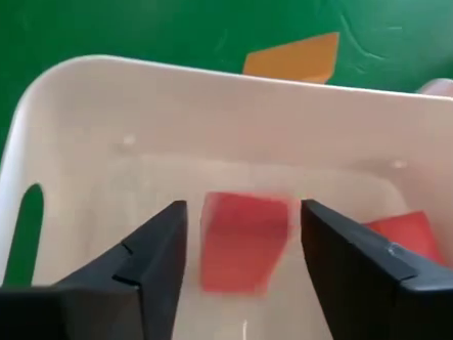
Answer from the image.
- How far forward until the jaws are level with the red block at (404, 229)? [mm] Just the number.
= 38
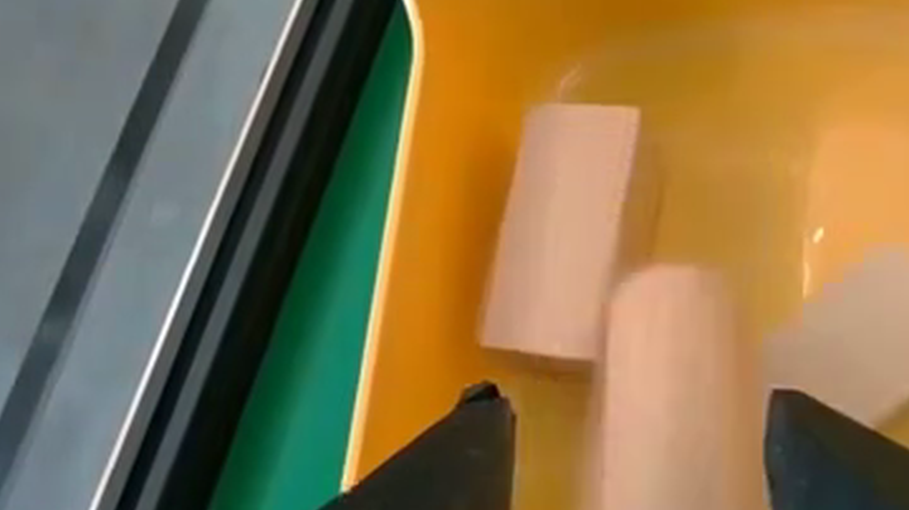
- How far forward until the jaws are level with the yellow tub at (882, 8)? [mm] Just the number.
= 126
